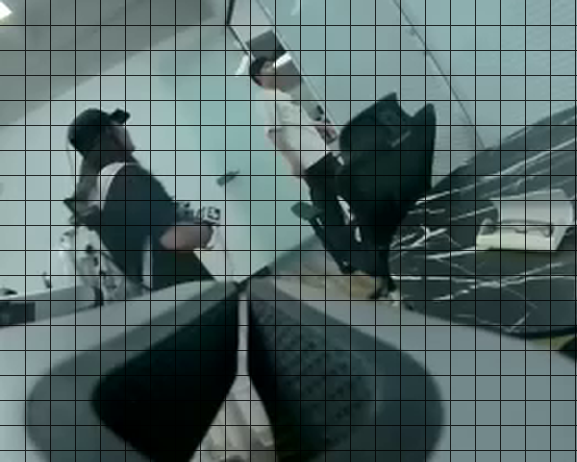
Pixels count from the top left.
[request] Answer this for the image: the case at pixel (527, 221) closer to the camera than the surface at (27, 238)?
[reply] Yes.
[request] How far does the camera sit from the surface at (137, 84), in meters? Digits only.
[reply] 2.66
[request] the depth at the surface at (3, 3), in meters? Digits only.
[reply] 1.33
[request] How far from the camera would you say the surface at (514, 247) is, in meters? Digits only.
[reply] 0.56
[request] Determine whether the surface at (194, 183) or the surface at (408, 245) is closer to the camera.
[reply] surface at (408, 245)
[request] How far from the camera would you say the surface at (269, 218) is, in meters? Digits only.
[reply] 3.12
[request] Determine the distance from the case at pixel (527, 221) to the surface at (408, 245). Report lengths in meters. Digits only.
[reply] 0.29
